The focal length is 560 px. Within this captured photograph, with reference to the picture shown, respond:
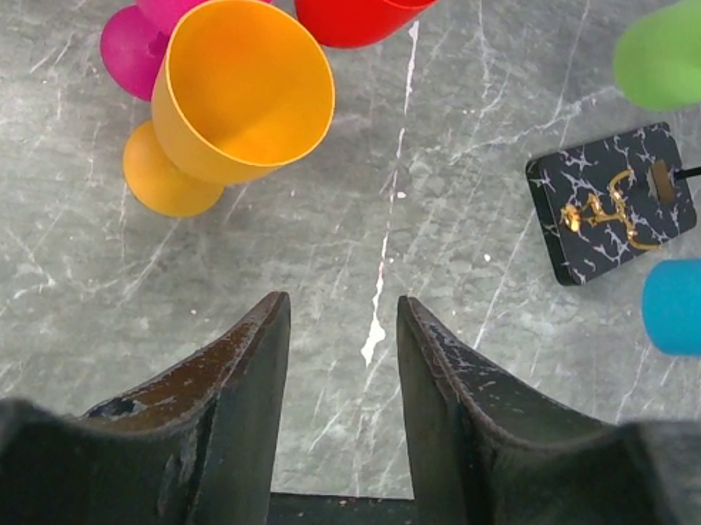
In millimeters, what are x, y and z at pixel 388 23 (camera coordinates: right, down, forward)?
(22, -142, 324)

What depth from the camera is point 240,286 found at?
417 mm

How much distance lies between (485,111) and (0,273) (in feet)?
1.46

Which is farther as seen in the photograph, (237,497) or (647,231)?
(647,231)

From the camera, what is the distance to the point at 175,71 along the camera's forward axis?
0.29 metres

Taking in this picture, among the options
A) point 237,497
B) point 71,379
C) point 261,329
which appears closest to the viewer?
point 237,497

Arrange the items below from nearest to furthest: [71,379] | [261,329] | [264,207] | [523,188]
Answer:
1. [261,329]
2. [71,379]
3. [264,207]
4. [523,188]

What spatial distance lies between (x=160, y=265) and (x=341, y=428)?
19.1 cm

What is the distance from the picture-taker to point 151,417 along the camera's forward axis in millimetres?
74

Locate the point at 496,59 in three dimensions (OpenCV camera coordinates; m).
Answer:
(0.154, -0.214, 0.576)

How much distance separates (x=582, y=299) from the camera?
606 mm

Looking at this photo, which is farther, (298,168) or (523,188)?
(523,188)

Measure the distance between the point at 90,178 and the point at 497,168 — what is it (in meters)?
0.38

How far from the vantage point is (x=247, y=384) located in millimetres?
98

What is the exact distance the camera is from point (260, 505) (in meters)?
0.12

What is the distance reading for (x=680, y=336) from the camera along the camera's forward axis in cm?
43.1

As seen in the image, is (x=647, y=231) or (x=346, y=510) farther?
(x=647, y=231)

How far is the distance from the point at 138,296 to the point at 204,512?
0.33m

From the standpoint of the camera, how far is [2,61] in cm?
35.0

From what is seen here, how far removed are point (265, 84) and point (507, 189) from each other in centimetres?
32.9

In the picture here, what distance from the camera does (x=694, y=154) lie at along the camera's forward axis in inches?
29.56

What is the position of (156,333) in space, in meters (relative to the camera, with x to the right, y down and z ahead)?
(-0.134, 0.049, 0.385)

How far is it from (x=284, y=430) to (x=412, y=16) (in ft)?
0.99
